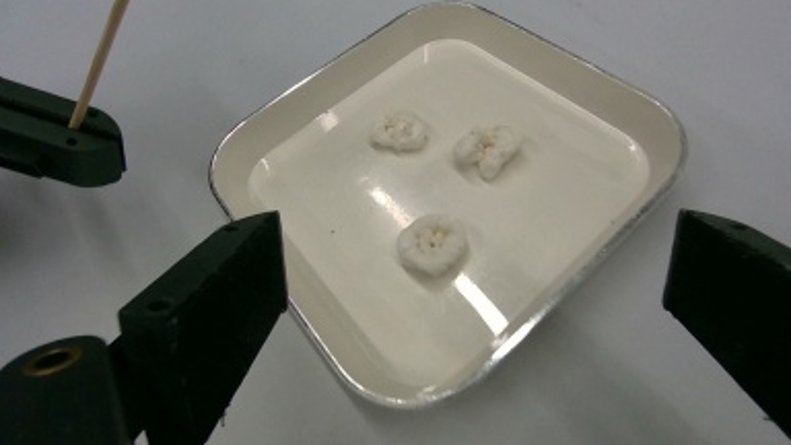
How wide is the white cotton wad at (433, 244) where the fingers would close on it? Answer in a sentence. The real-world width of the white cotton wad at (433, 244) is close to 24 millimeters.
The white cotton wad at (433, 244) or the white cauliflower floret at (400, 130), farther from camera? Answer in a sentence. Between the white cotton wad at (433, 244) and the white cauliflower floret at (400, 130), the object deeper in the scene is the white cauliflower floret.
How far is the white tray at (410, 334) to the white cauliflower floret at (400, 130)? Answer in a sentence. The white tray at (410, 334) and the white cauliflower floret at (400, 130) sit about 87 millimeters from each other.
